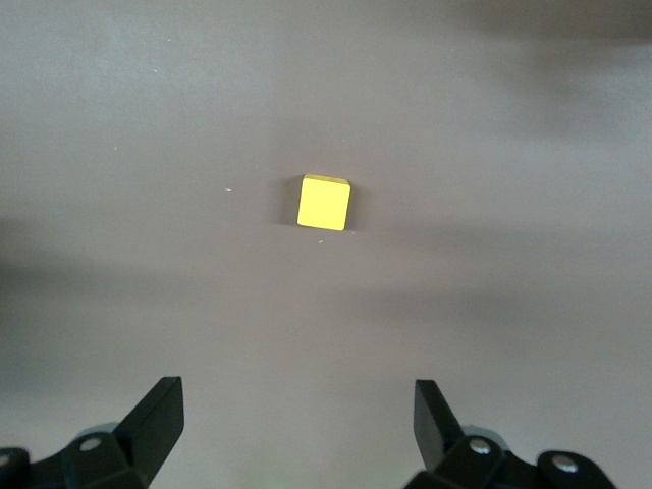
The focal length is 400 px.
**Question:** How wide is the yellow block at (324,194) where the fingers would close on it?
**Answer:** 1.9 inches

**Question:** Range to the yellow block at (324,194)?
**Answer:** 16.0 inches

